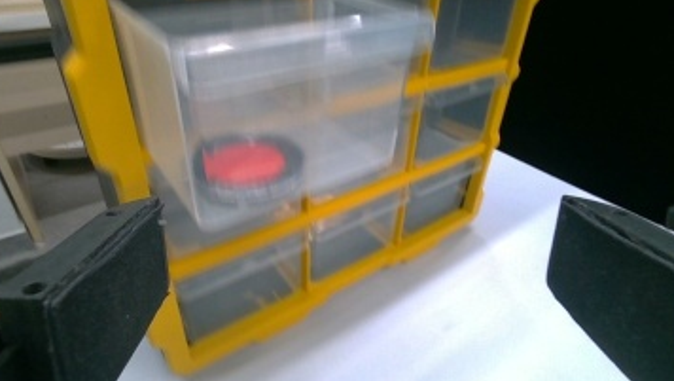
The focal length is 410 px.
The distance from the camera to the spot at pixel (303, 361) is thirty-six centimetres.
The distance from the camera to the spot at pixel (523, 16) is forty centimetres.
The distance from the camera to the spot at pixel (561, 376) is thirty-seven centimetres.
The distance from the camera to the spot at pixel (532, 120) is one hundred twenty-eight centimetres.
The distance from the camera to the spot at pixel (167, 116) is sixteen centimetres.
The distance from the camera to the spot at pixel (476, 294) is forty-four centimetres.
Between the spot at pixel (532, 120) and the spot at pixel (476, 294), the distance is one hundred one centimetres.
